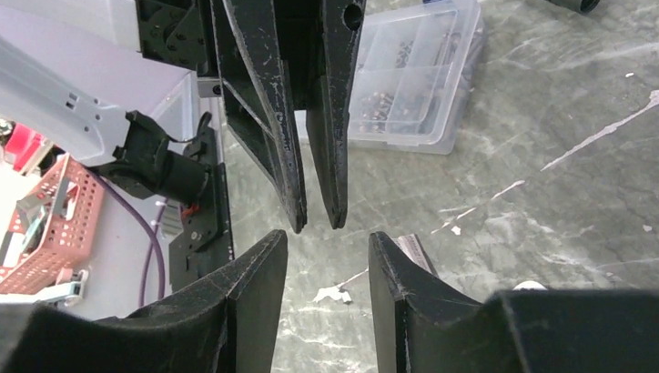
1. quick check: the point at (330, 340) or the point at (236, 52) closer to cam?
the point at (236, 52)
2. distance from camera to the point at (656, 15)? (in cm) A rough figure will do.
27 cm
3. Find the depth of the point at (280, 323). (in cm) A rough figure will do.
39 cm
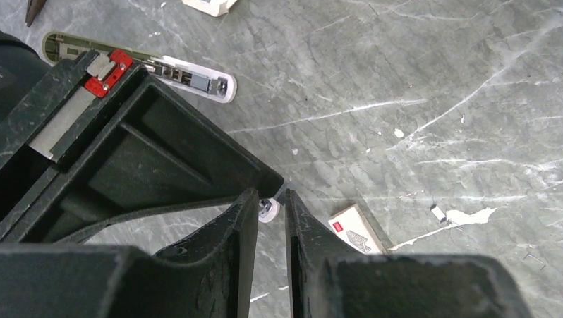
4. quick check: the point at (165, 155) or the point at (41, 270) closer to cam?
the point at (41, 270)
5. distance from camera to the point at (307, 245)? (in cm) A rough figure will do.
8 cm
6. Find the depth of the point at (13, 284). (in cm) A rough figure will do.
3 cm
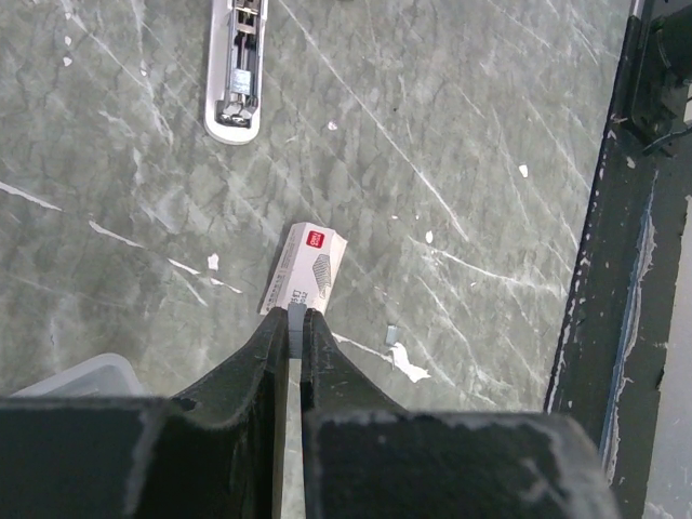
7. quick check: the point at (247, 230) or the point at (100, 336) closer to cam?
the point at (100, 336)
8. distance from camera to the point at (124, 289)? (in cm) A rough figure will do.
22 cm
9. Find the depth of the point at (389, 389). (in cm) A rough figure will do.
28 cm
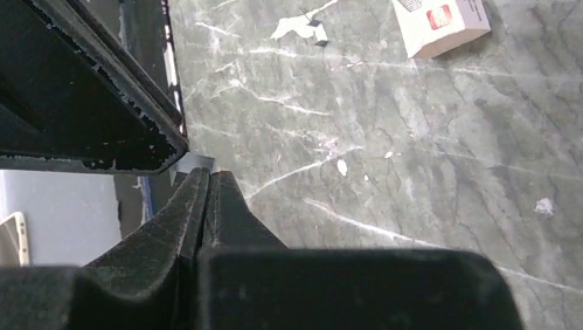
10. quick check: the point at (5, 27) or the point at (402, 141) closer to cam?
the point at (5, 27)
11. distance from camera to the point at (282, 13)? (in cm) A rough figure will do.
29 cm
12. Find the depth of the point at (424, 142). (in cm) A rough figure will do.
23 cm
